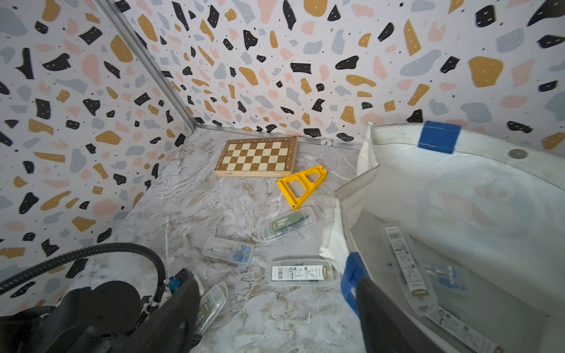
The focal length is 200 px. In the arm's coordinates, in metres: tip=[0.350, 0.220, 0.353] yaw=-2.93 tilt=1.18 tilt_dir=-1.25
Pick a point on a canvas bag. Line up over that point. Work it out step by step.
Canvas bag: at (458, 183)
Spot straight below the gripper: (327, 335)
Offset right in the image ≈ 0.214 m
Offset up in the image ≈ 0.150 m
Image right, in the arm's axes = (cos(yaw), sin(yaw)) = (cos(-2.93), sin(-2.93)) = (-0.978, -0.210)
Image up, in the arm's axes = (-sin(yaw), cos(yaw)) = (0.210, -0.978)
Move = offset right × image right + offset up × image up = 0.214 × (-0.978, -0.210) + 0.150 × (0.210, -0.978) = (-0.178, -0.192) m
Target = tip + move = (0.350, 0.220) + (-0.178, -0.192) = (0.172, 0.028) m
Length of the move = √((-0.178)² + (-0.192)²) = 0.262 m
Lined up to begin with (within 0.02 m)? 0.262 ≥ 0.02, so no
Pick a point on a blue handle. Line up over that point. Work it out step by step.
Blue handle: at (348, 281)
Spot straight below the gripper: (327, 335)
Offset right in the image ≈ 0.040 m
Offset up in the image ≈ 0.029 m
Image right, in the arm's axes = (cos(yaw), sin(yaw)) = (cos(-2.93), sin(-2.93)) = (-0.978, -0.210)
Image up, in the arm's axes = (-sin(yaw), cos(yaw)) = (0.210, -0.978)
Move = offset right × image right + offset up × image up = 0.040 × (-0.978, -0.210) + 0.029 × (0.210, -0.978) = (-0.033, -0.037) m
Target = tip + move = (0.350, 0.220) + (-0.033, -0.037) = (0.317, 0.183) m
Length of the move = √((-0.033)² + (-0.037)²) = 0.050 m
Lined up to begin with (within 0.02 m)? 0.050 ≥ 0.02, so no
